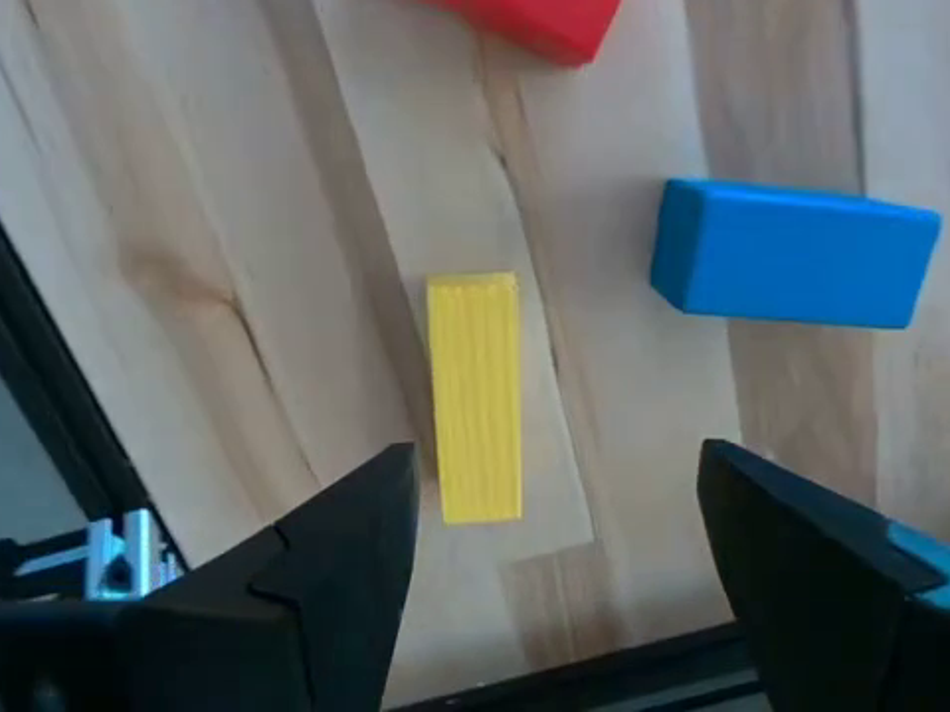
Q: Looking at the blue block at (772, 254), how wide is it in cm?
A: Approximately 3.1 centimeters.
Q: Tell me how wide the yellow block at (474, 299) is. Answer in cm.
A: My estimate is 2.3 centimeters.
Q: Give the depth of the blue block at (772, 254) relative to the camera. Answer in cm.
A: Looks like 15.3 centimeters.
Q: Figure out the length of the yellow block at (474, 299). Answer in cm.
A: I'd guess 7.2 centimeters.
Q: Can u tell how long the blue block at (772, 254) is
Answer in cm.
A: Roughly 6.5 centimeters.
